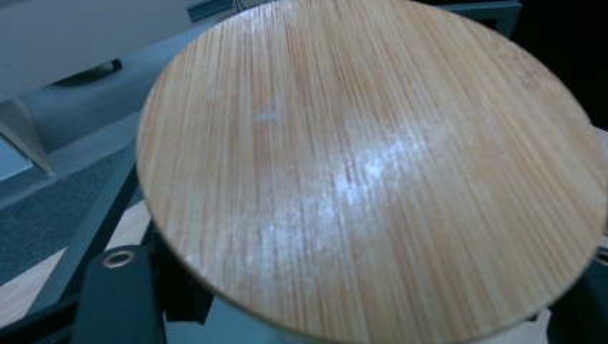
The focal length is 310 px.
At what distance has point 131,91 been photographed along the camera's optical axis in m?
1.580

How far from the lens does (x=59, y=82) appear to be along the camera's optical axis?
166.6 centimetres

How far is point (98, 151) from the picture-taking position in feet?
4.246

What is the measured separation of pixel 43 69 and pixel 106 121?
36.8 cm

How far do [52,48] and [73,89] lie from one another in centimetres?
64.6

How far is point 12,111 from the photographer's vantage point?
125.2 cm

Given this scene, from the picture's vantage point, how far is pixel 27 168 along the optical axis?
1181 mm

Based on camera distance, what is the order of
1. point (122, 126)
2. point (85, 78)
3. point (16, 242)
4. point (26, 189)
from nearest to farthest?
point (16, 242) → point (26, 189) → point (122, 126) → point (85, 78)

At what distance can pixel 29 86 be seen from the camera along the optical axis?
1.078 m

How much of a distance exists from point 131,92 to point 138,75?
163 millimetres

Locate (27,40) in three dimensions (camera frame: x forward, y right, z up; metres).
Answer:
(1.009, -0.900, 0.430)

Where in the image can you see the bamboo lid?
(373, 165)

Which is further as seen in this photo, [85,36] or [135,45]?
[135,45]

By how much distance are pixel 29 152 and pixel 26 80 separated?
26.5 centimetres

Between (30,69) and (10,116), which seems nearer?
(30,69)

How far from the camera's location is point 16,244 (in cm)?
101.6

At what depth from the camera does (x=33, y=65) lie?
105.3 centimetres

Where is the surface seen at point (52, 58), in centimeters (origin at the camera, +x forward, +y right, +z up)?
(107.8, -88.0, 40.0)
